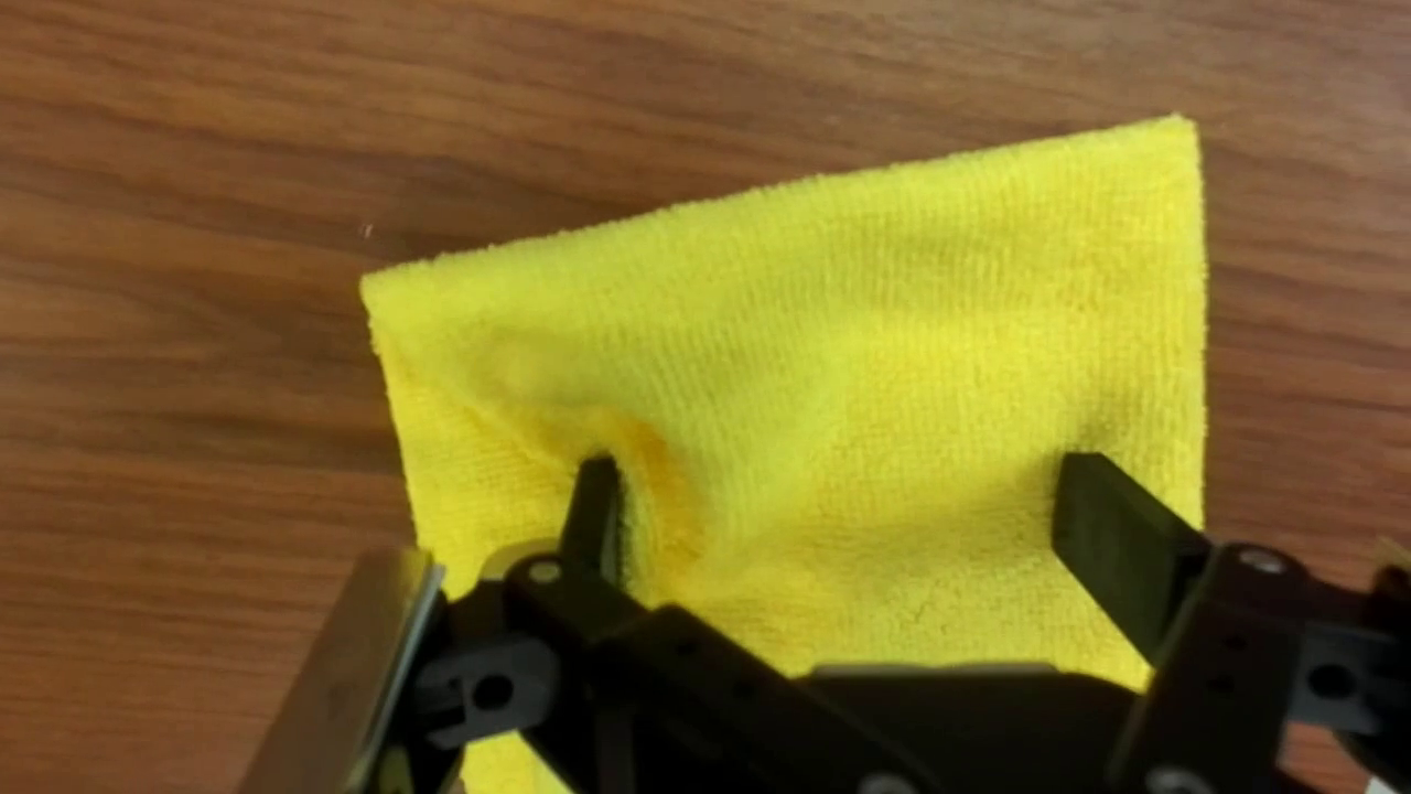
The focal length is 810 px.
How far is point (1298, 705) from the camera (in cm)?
11.4
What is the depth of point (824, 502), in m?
0.158
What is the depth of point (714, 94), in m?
0.145
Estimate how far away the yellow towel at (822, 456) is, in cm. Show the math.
Real size ≈ 15.3 cm
Endpoints: (417, 526), (1202, 392)
Size in the image = √((1202 - 417)² + (526 - 392)²) = 796 px
Depth = focal length × real size / size in the image = 810 × 15.3 / 796 = 15.6 cm
